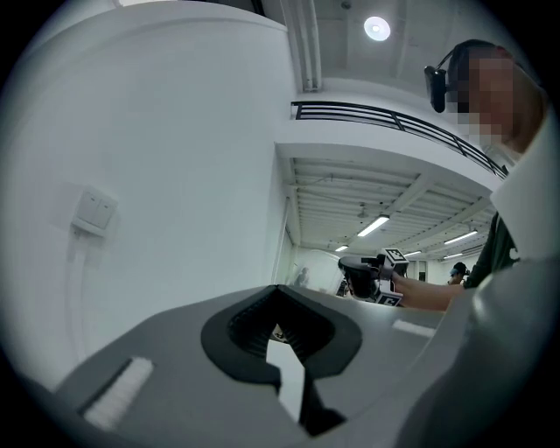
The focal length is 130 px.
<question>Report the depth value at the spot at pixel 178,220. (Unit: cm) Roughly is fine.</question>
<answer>About 38 cm</answer>
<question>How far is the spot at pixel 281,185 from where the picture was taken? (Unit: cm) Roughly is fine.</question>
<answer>About 176 cm</answer>
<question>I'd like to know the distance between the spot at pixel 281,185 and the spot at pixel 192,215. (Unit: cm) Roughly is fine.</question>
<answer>About 144 cm</answer>
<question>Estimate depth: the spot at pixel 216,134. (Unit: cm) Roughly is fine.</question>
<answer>About 48 cm</answer>
